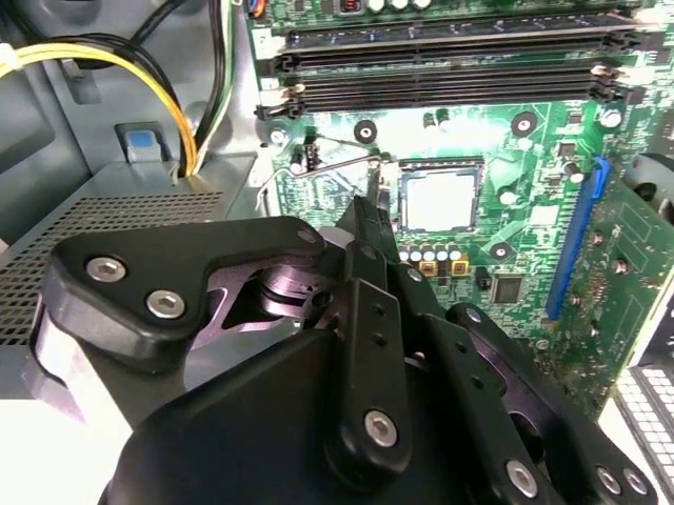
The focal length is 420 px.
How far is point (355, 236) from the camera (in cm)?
13.8
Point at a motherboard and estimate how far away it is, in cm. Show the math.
Pixel: (490, 120)
Endpoints: (268, 208), (656, 208)
Size in the image = 656 - 268 = 388 px
Real size ~ 18.5 cm
Distance from the camera = focal length * real size / size in the image = 420 * 18.5 / 388 = 20.0 cm
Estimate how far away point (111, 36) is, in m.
0.14
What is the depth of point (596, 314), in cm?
20.7
